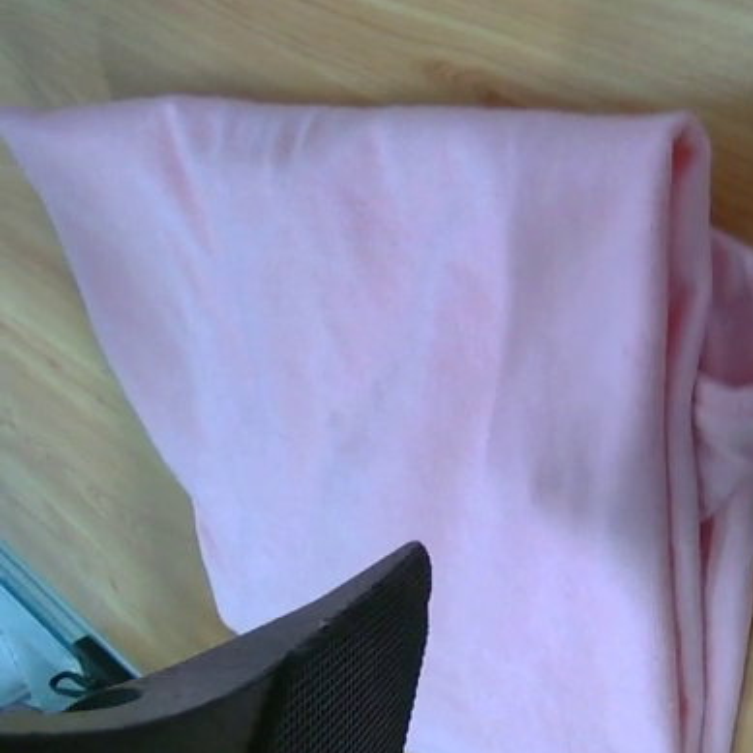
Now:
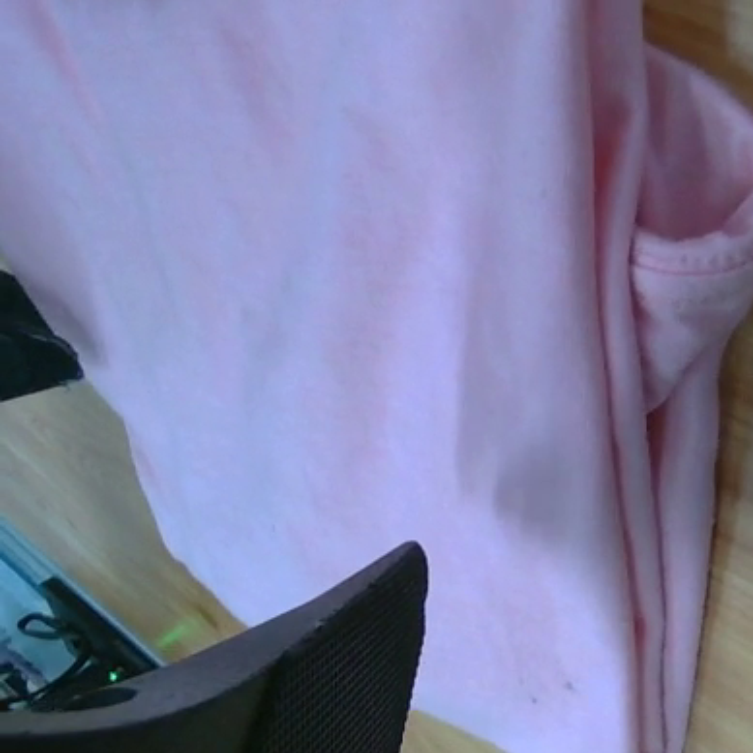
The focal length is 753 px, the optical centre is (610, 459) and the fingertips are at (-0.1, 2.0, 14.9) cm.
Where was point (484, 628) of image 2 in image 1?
[537, 703]
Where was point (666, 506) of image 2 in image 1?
[712, 599]
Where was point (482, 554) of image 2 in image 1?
[543, 640]
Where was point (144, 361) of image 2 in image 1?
[225, 449]
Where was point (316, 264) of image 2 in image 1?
[408, 384]
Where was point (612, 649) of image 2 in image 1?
[658, 727]
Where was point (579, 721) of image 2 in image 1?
out of view
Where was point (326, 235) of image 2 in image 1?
[419, 361]
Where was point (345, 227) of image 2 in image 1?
[438, 356]
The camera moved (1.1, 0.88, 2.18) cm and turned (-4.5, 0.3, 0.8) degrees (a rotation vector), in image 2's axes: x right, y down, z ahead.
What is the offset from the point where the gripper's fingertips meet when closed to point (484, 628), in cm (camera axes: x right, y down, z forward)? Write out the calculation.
In image 1: (537, 703)
Lens distortion: small
Without the rotation = (537, 703) rotated by (4.5, -0.3, -0.8) degrees = (538, 640)
Parallax in x = 538 − 484 = 54 px
Pixels from centre = 538 − 610 = -72 px
Depth = (focal length × move right − pixels from centre × move ahead) / parallax = (753 × 1.1 − (-72) × 2.18) / 54 = (828.3 − (-156.96)) / 54 = 985.26 / 54 = 18.2 cm
Right of the camera = (x − centre x) × depth / focal length = (484 − 610) × 18.2 / 753 = -3.0 cm
Down from the camera = (y − centre y) × depth / focal length = (628 − 459) × 18.2 / 753 = 4.1 cm
From the fingertips = (right, down, depth) − fingertips = (-3.0, 4.1, 18.2) − (-0.1, 2.0, 14.9) = (-2.9, 2.1, 3.3) cm
Would the fingertips close on that exact spot? no
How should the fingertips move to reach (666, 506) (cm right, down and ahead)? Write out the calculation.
In image 1: (712, 599)
Lens distortion: small
Without the rotation = (712, 599) rotated by (4.5, -0.3, -0.8) degrees = (708, 537)
Parallax in x = 708 − 666 = 42 px
Pixels from centre = 708 − 610 = 98 px
Depth = (focal length × move right − pixels from centre × move ahead) / parallax = (753 × 1.1 − 98 × 2.18) / 42 = (828.3 − 213.64) / 42 = 614.66 / 42 = 14.6 cm
Right of the camera = (x − centre x) × depth / focal length = (666 − 610) × 14.6 / 753 = 1.1 cm
Down from the camera = (y − centre y) × depth / focal length = (506 − 459) × 14.6 / 753 = 0.9 cm
From the fingertips = (right, down, depth) − fingertips = (1.1, 0.9, 14.6) − (-0.1, 2.0, 14.9) = (1.2, -1.1, -0.3) cm
Would the fingertips close on that exact spot? maybe
